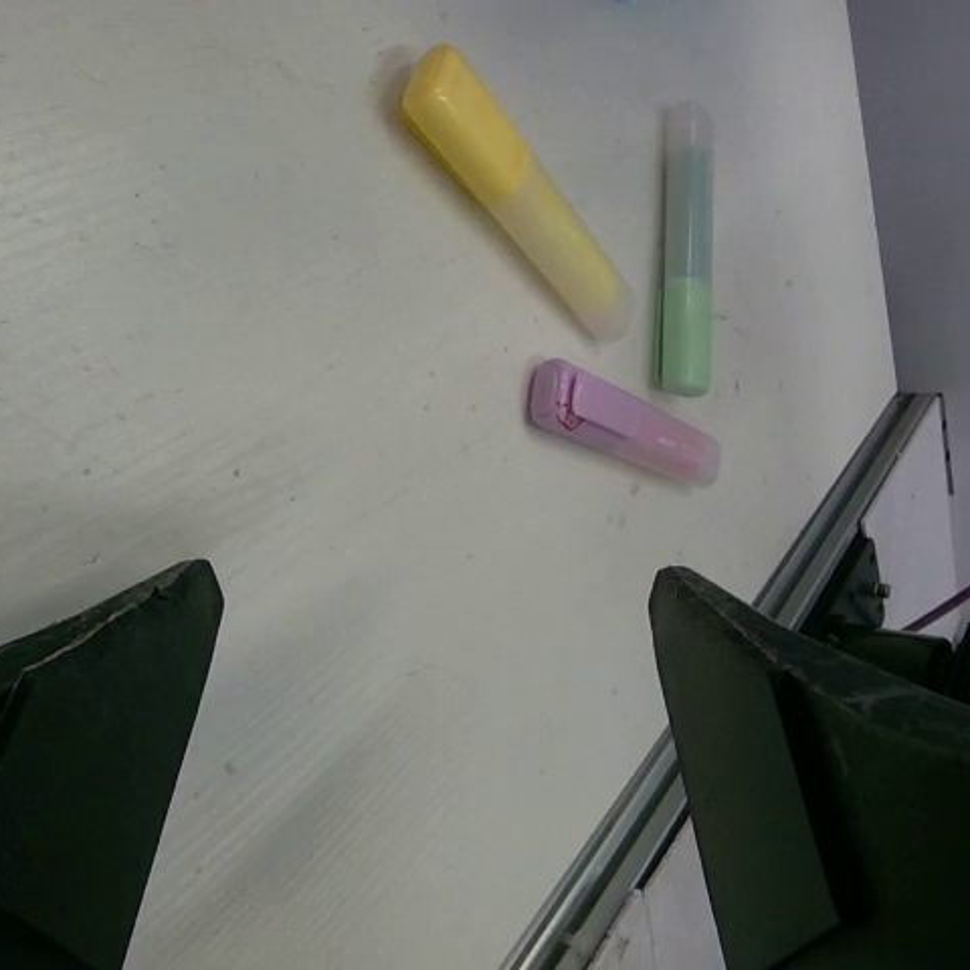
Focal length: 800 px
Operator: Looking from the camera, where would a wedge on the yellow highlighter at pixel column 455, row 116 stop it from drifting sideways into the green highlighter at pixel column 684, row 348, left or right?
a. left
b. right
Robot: b
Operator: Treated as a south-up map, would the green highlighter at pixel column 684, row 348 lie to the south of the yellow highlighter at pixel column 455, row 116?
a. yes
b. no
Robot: b
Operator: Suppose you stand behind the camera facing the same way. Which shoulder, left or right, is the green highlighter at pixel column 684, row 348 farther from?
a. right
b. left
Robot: b
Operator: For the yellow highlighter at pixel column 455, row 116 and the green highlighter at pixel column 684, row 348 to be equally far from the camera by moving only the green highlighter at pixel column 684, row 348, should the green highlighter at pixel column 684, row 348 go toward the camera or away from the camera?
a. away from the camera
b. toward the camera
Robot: b
